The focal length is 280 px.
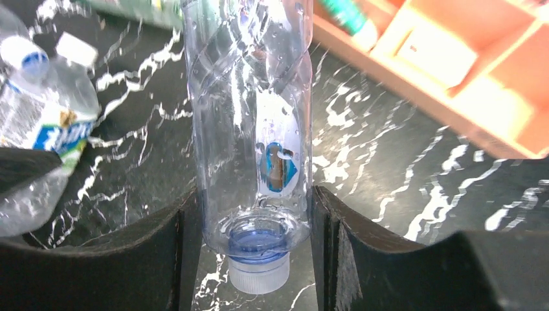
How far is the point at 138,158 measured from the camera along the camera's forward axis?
0.990 feet

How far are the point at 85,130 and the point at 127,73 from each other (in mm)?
75

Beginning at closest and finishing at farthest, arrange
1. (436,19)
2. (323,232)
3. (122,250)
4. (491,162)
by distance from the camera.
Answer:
(122,250) < (323,232) < (436,19) < (491,162)

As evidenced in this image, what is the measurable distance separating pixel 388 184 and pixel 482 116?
0.362 ft

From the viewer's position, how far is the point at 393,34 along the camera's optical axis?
242 mm

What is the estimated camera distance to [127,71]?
0.303 metres

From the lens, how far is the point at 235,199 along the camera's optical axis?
0.390 feet

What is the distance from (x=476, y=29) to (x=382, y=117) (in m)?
0.101

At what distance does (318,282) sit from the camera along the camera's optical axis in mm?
119

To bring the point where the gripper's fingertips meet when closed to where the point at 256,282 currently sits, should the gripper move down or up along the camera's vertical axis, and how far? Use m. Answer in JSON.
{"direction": "down", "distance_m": 0.038}

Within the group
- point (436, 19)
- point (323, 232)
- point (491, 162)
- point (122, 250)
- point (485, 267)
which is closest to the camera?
point (485, 267)

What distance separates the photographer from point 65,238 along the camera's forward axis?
30.9 centimetres

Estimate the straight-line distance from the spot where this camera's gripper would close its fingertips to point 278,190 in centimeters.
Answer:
3.2

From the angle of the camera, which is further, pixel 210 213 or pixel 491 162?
pixel 491 162

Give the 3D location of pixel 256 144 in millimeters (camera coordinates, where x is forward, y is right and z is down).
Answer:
(113, -8, -6)

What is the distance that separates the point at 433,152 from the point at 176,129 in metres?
0.263

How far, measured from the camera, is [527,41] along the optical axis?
0.685 feet

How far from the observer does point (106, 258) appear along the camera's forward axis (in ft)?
0.174

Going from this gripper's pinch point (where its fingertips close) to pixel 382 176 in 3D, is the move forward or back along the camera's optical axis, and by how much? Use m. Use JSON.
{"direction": "forward", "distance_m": 0.130}

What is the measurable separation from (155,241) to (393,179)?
0.252 m

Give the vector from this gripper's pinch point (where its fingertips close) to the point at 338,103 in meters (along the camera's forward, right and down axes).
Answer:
(0.134, 0.073, -0.072)

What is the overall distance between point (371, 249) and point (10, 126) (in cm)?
31.6

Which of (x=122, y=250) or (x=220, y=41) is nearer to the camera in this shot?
(x=122, y=250)

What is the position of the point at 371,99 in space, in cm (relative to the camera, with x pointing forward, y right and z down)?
(28.1, 9.7, -5.9)

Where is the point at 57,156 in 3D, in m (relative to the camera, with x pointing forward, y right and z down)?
(0.158, -0.124, -0.001)

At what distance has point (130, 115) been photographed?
11.92 inches

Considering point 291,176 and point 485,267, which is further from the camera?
point 291,176
